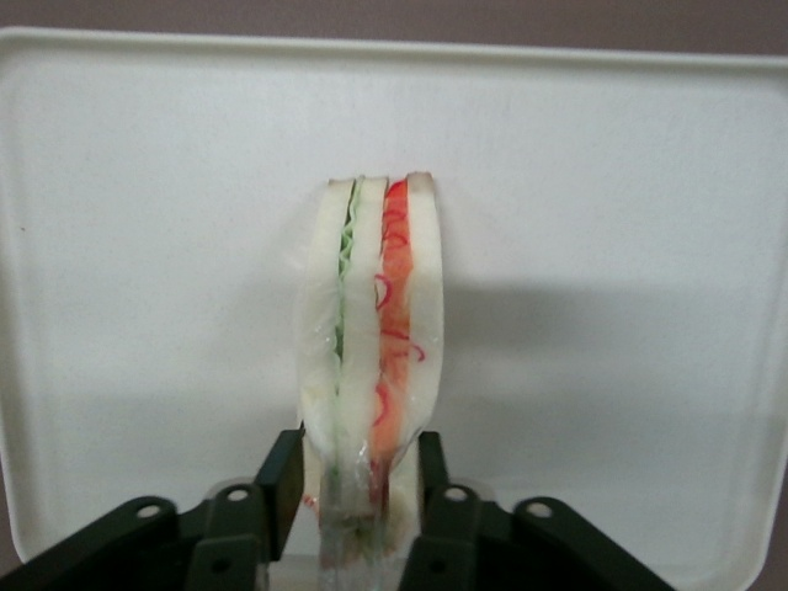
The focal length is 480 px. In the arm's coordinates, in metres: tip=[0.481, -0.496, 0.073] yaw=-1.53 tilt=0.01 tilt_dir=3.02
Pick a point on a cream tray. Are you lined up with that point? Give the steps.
Cream tray: pixel (640, 246)
Going straight down, the gripper lands at: (362, 454)
Gap right in the image ≈ 0.126 m
Gap up in the image ≈ 0.065 m
Image right, in the arm's axes = (cos(yaw), sin(yaw)) = (cos(-1.53), sin(-1.53)) = (0.041, -0.999)
Image up, in the arm's axes = (-sin(yaw), cos(yaw)) = (0.999, 0.041)
Move = gap right * image right + gap up * image up = 0.126 * (0.041, -0.999) + 0.065 * (0.999, 0.041) = (0.070, -0.123) m
Target = tip + move = (0.481, -0.496) + (0.070, -0.123) = (0.551, -0.619) m
Length of the move = sqrt(0.070^2 + (-0.123)^2) = 0.142 m
Lined up (within 0.02 m)? 0.142 >= 0.02, so no
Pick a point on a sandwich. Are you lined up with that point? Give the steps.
Sandwich: pixel (369, 357)
Going straight down, the gripper lands at: (362, 454)
Gap right in the image ≈ 0.003 m
Gap up in the image ≈ 0.035 m
Image right, in the arm's axes = (cos(yaw), sin(yaw)) = (cos(-1.53), sin(-1.53)) = (0.041, -0.999)
Image up, in the arm's axes = (-sin(yaw), cos(yaw)) = (0.999, 0.041)
Move = gap right * image right + gap up * image up = 0.003 * (0.041, -0.999) + 0.035 * (0.999, 0.041) = (0.035, -0.002) m
Target = tip + move = (0.481, -0.496) + (0.035, -0.002) = (0.516, -0.498) m
Length of the move = sqrt(0.035^2 + (-0.002)^2) = 0.035 m
Lined up (within 0.02 m)? 0.035 >= 0.02, so no
